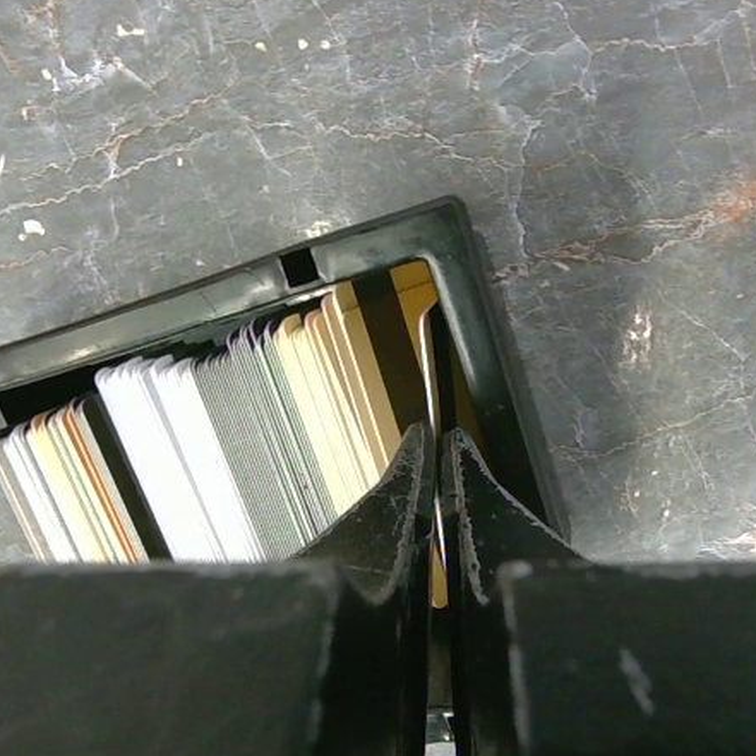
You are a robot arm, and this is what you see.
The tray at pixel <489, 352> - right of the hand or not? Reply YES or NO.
YES
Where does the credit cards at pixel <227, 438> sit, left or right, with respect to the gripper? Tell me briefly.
Left!
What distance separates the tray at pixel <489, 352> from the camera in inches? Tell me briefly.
Close to 6 inches.
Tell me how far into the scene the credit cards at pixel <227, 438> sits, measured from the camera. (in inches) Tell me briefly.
The credit cards at pixel <227, 438> sits about 7 inches away.
